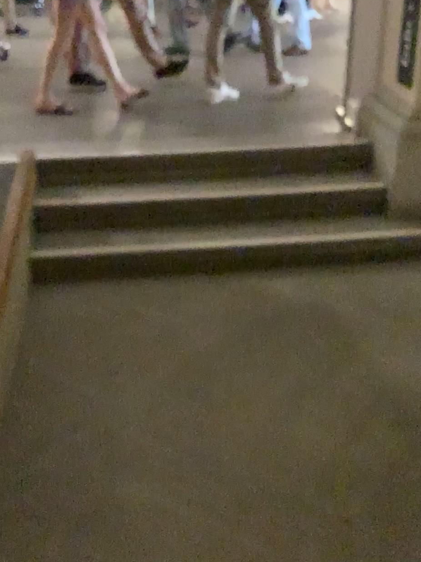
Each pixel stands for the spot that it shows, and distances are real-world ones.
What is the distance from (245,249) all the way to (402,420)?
139 centimetres

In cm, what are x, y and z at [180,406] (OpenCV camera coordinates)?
(-11, 44, 258)

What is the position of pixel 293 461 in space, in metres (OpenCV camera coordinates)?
(0.26, 0.56, 2.30)

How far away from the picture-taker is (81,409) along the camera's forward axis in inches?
101

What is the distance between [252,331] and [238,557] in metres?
1.23

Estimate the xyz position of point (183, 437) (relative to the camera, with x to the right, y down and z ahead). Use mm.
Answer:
(-88, 513, 2423)

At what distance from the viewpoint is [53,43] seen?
464cm

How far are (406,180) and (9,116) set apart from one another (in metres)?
2.50

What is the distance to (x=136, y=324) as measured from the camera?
312cm

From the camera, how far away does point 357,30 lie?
13.3ft

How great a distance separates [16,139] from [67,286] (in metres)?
1.26

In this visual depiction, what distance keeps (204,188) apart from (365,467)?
6.75 ft

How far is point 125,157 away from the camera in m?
3.97

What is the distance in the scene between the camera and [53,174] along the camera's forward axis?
3870 mm

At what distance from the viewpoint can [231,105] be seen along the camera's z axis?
16.1ft

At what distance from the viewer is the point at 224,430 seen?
8.05 feet

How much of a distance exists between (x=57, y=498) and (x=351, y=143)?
274 centimetres

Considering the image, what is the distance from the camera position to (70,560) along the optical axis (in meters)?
1.95
